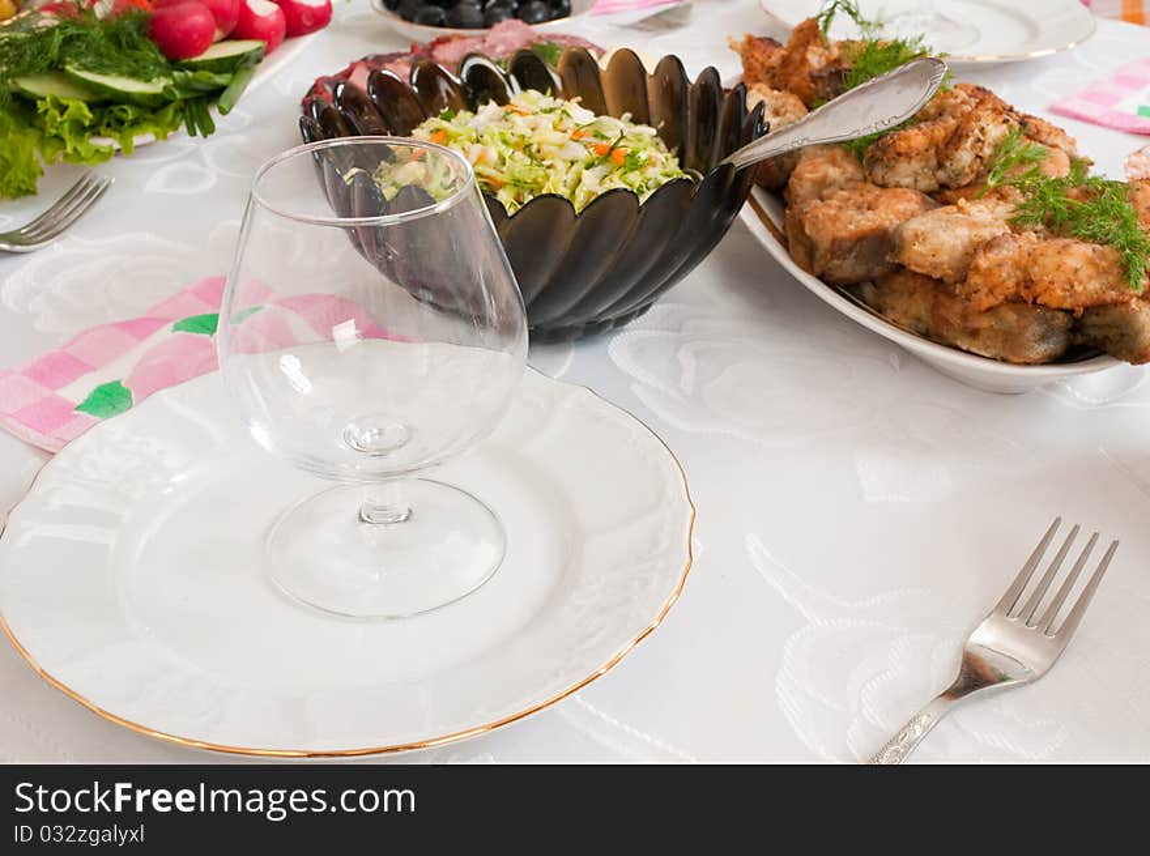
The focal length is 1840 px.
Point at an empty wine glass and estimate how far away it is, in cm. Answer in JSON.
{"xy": [375, 365], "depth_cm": 52.6}
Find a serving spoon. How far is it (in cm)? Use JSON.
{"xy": [854, 111], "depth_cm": 62.9}
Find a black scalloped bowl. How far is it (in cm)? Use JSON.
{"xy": [613, 225], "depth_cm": 59.9}
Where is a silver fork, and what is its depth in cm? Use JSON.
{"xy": [1009, 638], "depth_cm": 53.0}
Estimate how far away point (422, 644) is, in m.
0.509
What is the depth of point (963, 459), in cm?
60.6
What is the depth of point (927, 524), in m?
0.576
